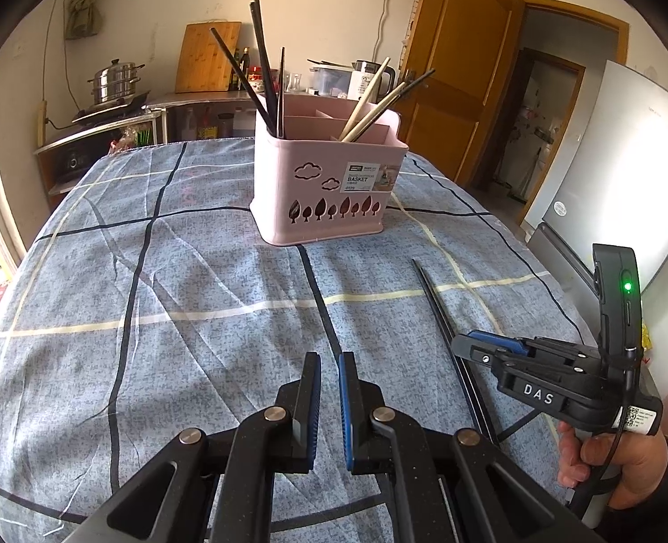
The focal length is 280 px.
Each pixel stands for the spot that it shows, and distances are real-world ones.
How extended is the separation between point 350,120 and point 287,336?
19.8 cm

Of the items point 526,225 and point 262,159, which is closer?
point 262,159

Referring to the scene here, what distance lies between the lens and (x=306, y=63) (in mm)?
1260

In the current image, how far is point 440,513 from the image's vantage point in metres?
0.039

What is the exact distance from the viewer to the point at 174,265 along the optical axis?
0.731 ft

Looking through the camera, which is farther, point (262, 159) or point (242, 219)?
point (242, 219)

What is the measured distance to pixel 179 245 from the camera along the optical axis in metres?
0.244

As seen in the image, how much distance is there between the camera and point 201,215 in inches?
11.27

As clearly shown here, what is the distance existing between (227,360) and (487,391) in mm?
205

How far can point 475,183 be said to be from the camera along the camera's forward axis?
2858 millimetres

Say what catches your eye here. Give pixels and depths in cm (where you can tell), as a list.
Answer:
- white fridge (612, 164)
- pink utensil basket (325, 185): 25.6 cm
- table (157, 298): 19.4 cm
- steel pot (115, 81)

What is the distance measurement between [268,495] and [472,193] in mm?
3258

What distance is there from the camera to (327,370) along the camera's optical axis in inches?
7.17

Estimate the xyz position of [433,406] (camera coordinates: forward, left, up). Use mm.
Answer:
(174, -73, -97)

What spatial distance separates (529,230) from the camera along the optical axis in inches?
87.28

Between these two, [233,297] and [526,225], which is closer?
[233,297]

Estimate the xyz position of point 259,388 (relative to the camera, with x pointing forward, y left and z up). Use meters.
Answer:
(0.163, 0.049, -0.076)

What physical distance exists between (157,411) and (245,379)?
0.065 metres
